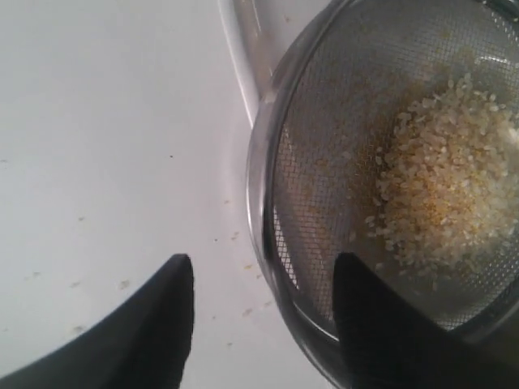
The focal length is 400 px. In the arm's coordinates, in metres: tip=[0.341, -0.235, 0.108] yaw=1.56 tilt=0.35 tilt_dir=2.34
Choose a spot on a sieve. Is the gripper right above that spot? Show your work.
Sieve: pixel (259, 162)
Going straight down, the gripper lands at: (218, 220)
Offset right in the picture: about 0.019 m
Offset up in the picture: about 0.030 m
Picture right, in the arm's axes = (cos(yaw), sin(yaw)) = (cos(1.56), sin(1.56)) = (0.011, 1.000)
Picture up, in the arm's axes = (-sin(yaw), cos(yaw)) = (-1.000, 0.011)
Move = offset right * picture right + offset up * picture up = 0.019 * (0.011, 1.000) + 0.030 * (-1.000, 0.011) = (-0.030, 0.019) m
New position = tip + move = (0.341, -0.235) + (-0.030, 0.019) = (0.311, -0.216) m
Length of the move = sqrt((-0.030)^2 + 0.019^2) = 0.036 m
Lined up (within 0.02 m)? 0.036 >= 0.02, so no
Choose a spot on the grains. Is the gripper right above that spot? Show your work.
Grains: pixel (446, 194)
Going straight down, the gripper lands at: (218, 220)
Offset right in the picture: about 0.110 m
Offset up in the picture: about 0.014 m
Picture right, in the arm's axes = (cos(yaw), sin(yaw)) = (cos(1.56), sin(1.56)) = (0.011, 1.000)
Picture up, in the arm's axes = (-sin(yaw), cos(yaw)) = (-1.000, 0.011)
Move = offset right * picture right + offset up * picture up = 0.110 * (0.011, 1.000) + 0.014 * (-1.000, 0.011) = (-0.013, 0.110) m
New position = tip + move = (0.341, -0.235) + (-0.013, 0.110) = (0.328, -0.125) m
Length of the move = sqrt((-0.013)^2 + 0.110^2) = 0.111 m
Lined up (within 0.02 m)? 0.111 >= 0.02, so no
